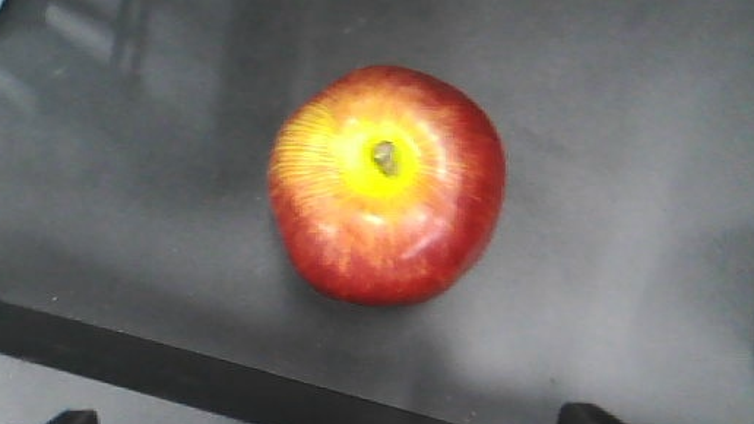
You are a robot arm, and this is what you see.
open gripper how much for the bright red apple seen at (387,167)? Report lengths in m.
0.07 m
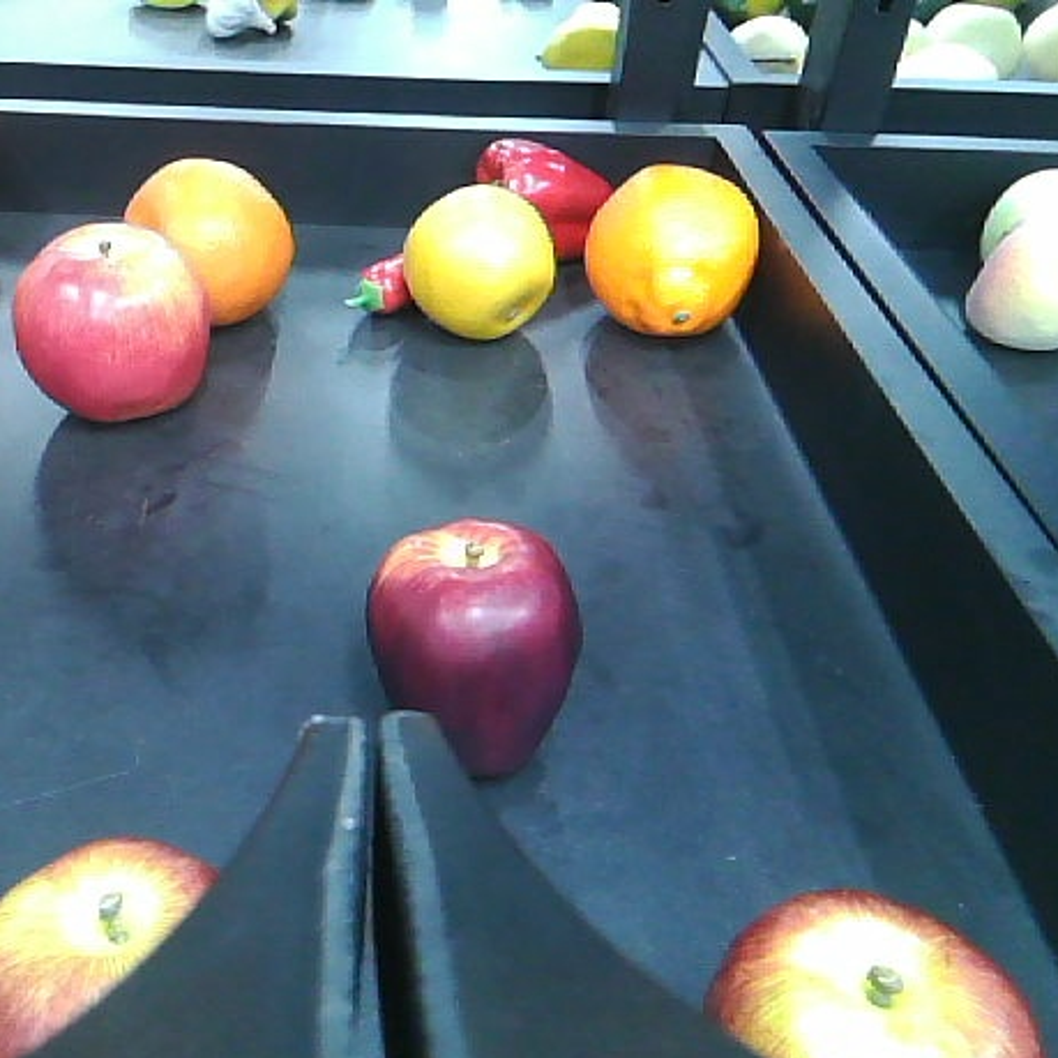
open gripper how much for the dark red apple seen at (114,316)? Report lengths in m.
0.09 m
